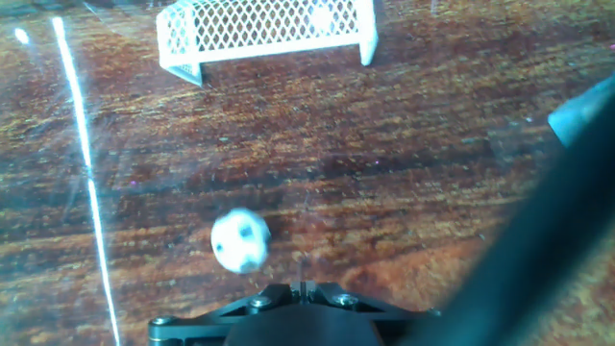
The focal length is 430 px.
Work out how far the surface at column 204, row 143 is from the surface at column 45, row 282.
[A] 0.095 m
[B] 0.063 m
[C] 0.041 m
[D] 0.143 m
D
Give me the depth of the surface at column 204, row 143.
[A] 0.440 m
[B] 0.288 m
B
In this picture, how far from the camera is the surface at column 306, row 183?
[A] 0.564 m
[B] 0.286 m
B
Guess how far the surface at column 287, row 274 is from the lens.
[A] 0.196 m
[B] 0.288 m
B
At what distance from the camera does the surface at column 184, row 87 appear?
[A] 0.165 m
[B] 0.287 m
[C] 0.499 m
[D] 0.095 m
B
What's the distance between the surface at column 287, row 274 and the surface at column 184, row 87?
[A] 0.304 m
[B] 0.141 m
B
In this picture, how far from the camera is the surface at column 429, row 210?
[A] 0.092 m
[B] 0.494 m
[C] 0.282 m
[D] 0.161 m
C
